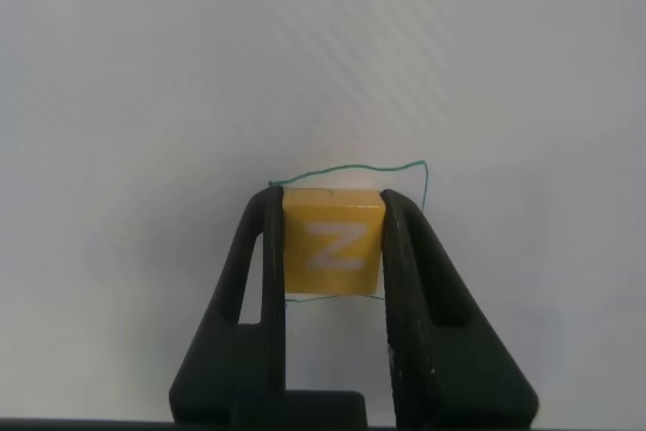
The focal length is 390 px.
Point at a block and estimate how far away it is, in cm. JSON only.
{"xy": [333, 217], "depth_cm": 11.2}
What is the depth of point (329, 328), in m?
0.14
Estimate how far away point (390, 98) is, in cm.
11.0
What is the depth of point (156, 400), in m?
0.15
